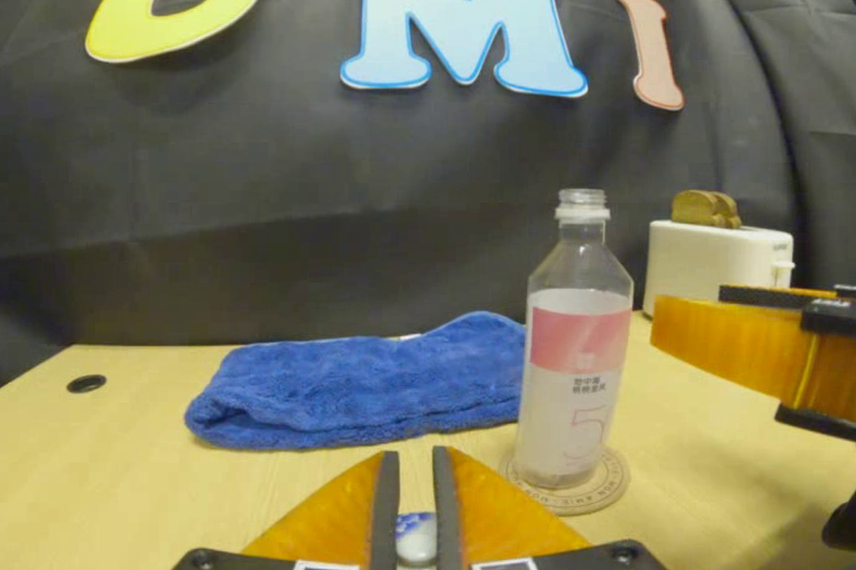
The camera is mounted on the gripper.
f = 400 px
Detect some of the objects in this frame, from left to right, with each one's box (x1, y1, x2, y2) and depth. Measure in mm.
1. blue towel: [186, 312, 525, 450]; 373 mm
2. round coaster: [499, 448, 629, 516]; 215 mm
3. clear plastic bottle: [515, 189, 635, 489]; 188 mm
4. white bottle cap: [556, 189, 610, 222]; 192 mm

